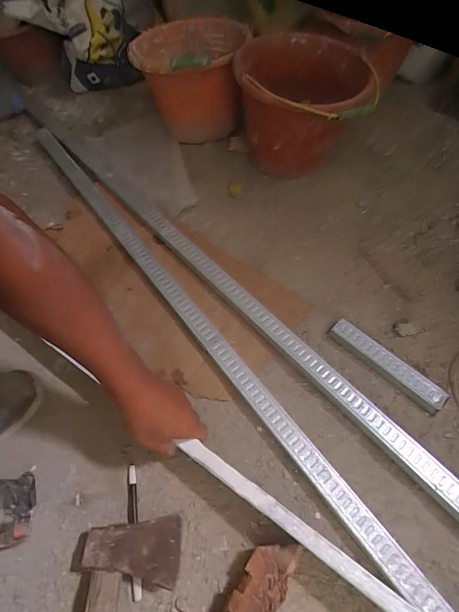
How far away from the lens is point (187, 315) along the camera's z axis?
567 millimetres

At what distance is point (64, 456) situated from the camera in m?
0.481

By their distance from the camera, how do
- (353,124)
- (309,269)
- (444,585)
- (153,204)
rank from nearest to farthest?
(444,585) < (309,269) < (153,204) < (353,124)

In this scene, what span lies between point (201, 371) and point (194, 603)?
0.936 feet

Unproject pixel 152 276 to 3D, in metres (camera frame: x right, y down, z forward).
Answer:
(-0.141, -0.054, 0.612)

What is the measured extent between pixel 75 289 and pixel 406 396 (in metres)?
0.479

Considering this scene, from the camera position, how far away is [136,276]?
2.058 ft

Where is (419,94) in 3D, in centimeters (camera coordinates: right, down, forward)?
(47.1, -52.5, 83.0)

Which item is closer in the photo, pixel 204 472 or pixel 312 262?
pixel 204 472

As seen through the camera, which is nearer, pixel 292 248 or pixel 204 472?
pixel 204 472

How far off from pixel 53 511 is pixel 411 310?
618 millimetres

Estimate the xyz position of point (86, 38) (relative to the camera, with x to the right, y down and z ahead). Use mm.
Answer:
(-375, -699, 874)

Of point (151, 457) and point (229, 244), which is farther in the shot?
point (229, 244)

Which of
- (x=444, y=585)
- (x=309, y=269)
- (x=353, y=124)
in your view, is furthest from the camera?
(x=353, y=124)

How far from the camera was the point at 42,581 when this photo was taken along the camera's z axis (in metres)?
0.407

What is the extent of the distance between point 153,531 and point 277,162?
692 millimetres

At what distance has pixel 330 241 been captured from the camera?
65.5 cm

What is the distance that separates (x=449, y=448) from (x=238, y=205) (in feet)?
1.867

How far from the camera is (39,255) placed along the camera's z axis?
286mm

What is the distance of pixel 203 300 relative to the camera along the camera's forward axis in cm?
59.7

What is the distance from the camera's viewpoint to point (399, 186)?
2.378 ft

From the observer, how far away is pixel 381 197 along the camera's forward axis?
0.707 metres

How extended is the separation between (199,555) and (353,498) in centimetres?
20.7
